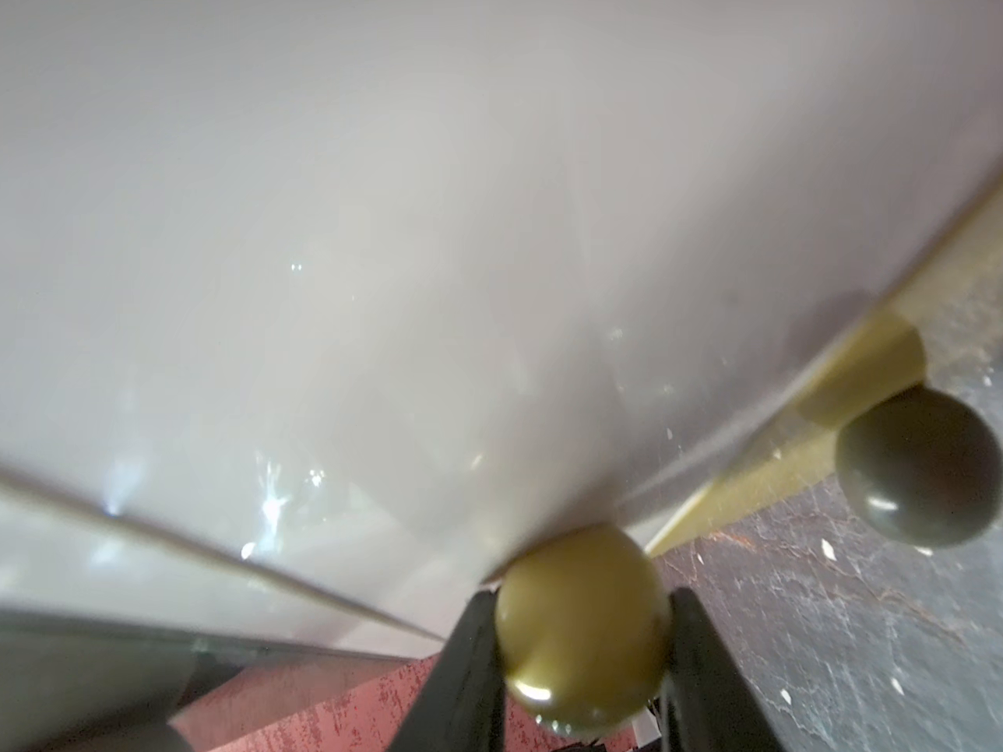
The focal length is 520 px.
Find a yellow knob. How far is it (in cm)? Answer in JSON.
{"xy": [581, 599], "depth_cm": 8.1}
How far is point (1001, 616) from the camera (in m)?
0.134
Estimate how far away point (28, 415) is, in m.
0.037
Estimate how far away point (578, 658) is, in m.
0.077
